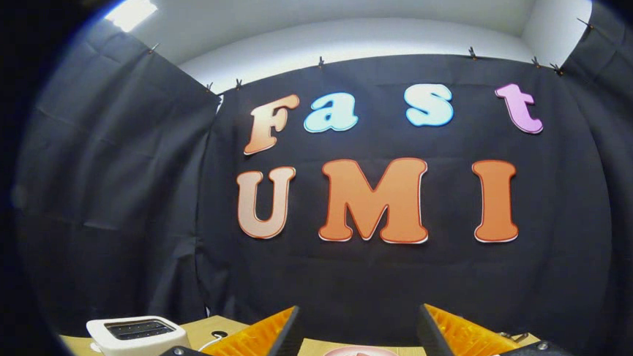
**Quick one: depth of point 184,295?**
36.1 in.

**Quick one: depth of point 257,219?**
37.9 in.

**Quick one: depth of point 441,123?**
29.3 in.

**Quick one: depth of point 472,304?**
20.4 in.

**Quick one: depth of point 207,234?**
43.3 in.

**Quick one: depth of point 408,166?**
29.3 in.

